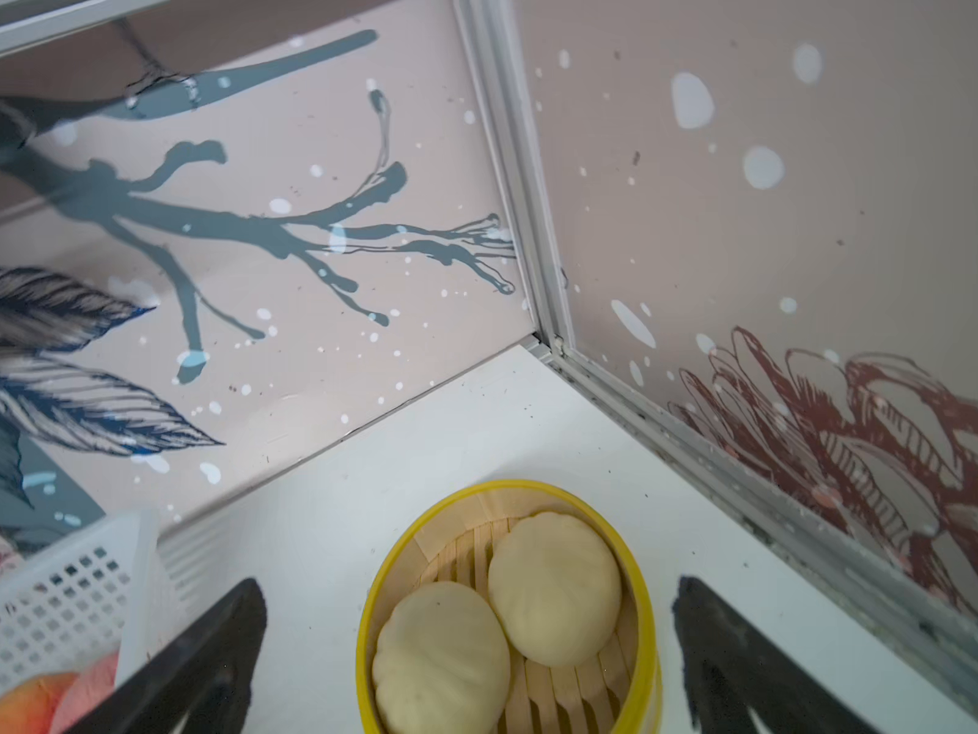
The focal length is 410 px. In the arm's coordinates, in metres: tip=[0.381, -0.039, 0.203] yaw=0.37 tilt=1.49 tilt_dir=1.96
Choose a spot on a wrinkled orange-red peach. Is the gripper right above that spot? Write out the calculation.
Wrinkled orange-red peach: pixel (21, 712)
Spot straight below the gripper: below the picture
Error right in the picture ~ -0.325 m
Error up in the picture ~ 0.058 m
Picture right, in the arm's axes = (cos(yaw), sin(yaw)) = (cos(0.37), sin(0.37)) = (0.932, 0.362)
Picture up, in the arm's axes = (-sin(yaw), cos(yaw)) = (-0.362, 0.932)
Move = error right * picture right + error up * picture up = -0.325 * (0.932, 0.362) + 0.058 * (-0.362, 0.932) = (-0.324, -0.064) m
New position = tip + move = (0.381, -0.039) + (-0.324, -0.064) = (0.057, -0.103) m
Distance to move = sqrt((-0.324)**2 + (-0.064)**2) = 0.330 m
Lined up (within 0.02 m)? 0.330 >= 0.02, so no
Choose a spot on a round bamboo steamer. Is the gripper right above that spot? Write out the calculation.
Round bamboo steamer: pixel (604, 696)
Spot straight below the gripper: below the picture
Error right in the picture ~ 0.029 m
Error up in the picture ~ 0.041 m
Picture right, in the arm's axes = (cos(yaw), sin(yaw)) = (cos(0.37), sin(0.37)) = (0.932, 0.362)
Picture up, in the arm's axes = (-sin(yaw), cos(yaw)) = (-0.362, 0.932)
Move = error right * picture right + error up * picture up = 0.029 * (0.932, 0.362) + 0.041 * (-0.362, 0.932) = (0.012, 0.049) m
New position = tip + move = (0.381, -0.039) + (0.012, 0.049) = (0.393, 0.010) m
Distance to move = sqrt(0.012**2 + 0.049**2) = 0.050 m
Lined up (within 0.02 m)? 0.050 >= 0.02, so no
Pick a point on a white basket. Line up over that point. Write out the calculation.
White basket: pixel (91, 600)
Spot straight below the gripper: below the picture
Error right in the picture ~ -0.344 m
Error up in the picture ~ 0.130 m
Picture right, in the arm's axes = (cos(yaw), sin(yaw)) = (cos(0.37), sin(0.37)) = (0.932, 0.362)
Picture up, in the arm's axes = (-sin(yaw), cos(yaw)) = (-0.362, 0.932)
Move = error right * picture right + error up * picture up = -0.344 * (0.932, 0.362) + 0.130 * (-0.362, 0.932) = (-0.368, -0.003) m
New position = tip + move = (0.381, -0.039) + (-0.368, -0.003) = (0.013, -0.042) m
Distance to move = sqrt((-0.368)**2 + (-0.003)**2) = 0.368 m
Lined up to begin with (within 0.02 m)? 0.368 >= 0.02, so no
